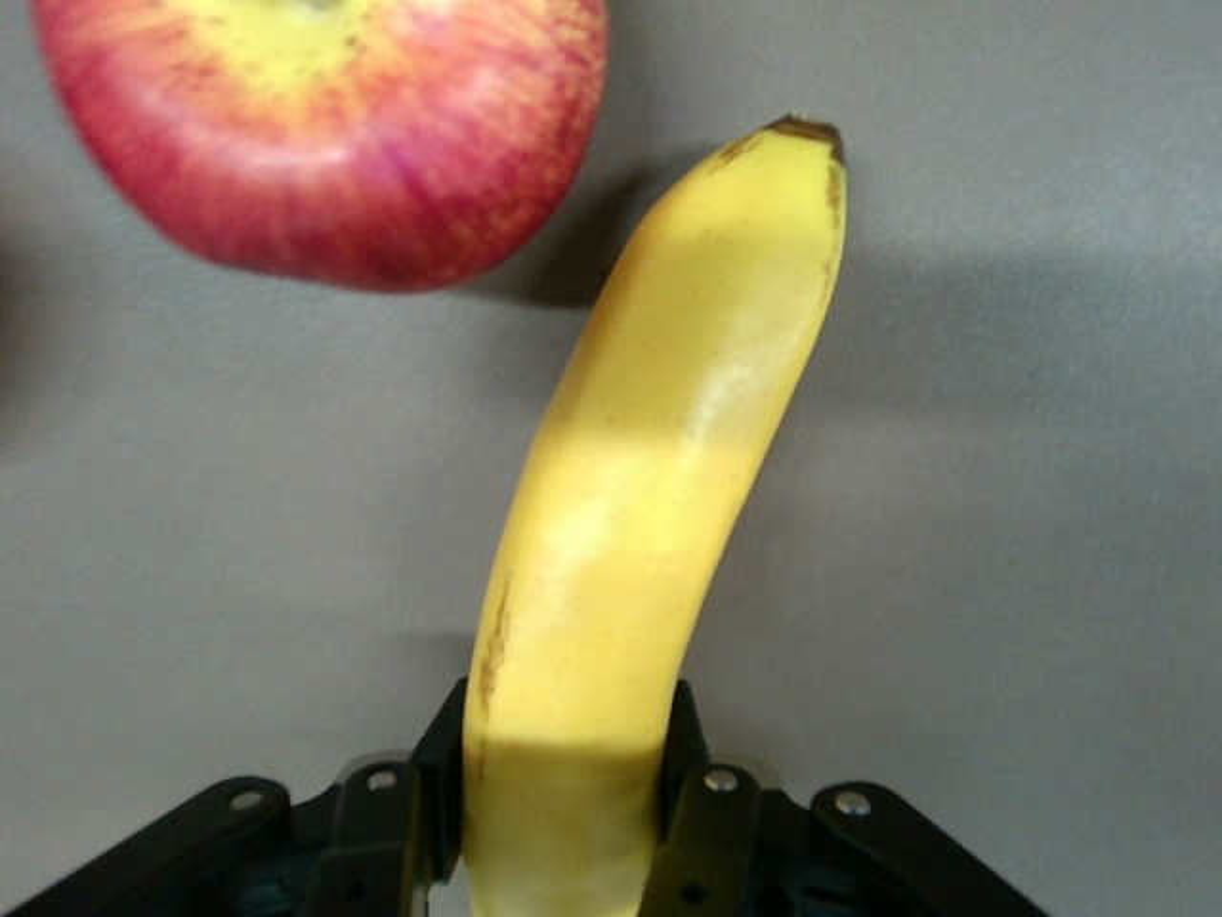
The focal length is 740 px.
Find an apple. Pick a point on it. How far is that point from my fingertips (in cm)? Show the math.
Where the fingertips would meet: pixel (570, 746), depth ≈ 16.4 cm
Apple: pixel (363, 144), depth ≈ 8.9 cm
Ahead = object depth - fingertip depth = 8.9 - 16.4 = -7.5 cm
Right of the fingertips ≈ -2.0 cm
Down from the fingertips ≈ -10.1 cm
Distance = sqrt(ahead^2 + right^2 + down^2) = sqrt((-7.5)^2 + (-2.0)^2 + (-10.1)^2) = 12.7 cm
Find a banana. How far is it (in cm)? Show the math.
Position in the image: (659, 425)
Opposite edges: (521, 479), (724, 543)
Size in the image = sqrt((724 - 521)^2 + (543 - 479)^2) = 213 px
Real size ≈ 3.6 cm
Depth = focal length * real size / size in the image = 740 * 3.6 / 213 = 12.5 cm
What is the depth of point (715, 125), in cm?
14.5
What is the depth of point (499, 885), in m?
0.131
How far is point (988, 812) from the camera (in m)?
0.181
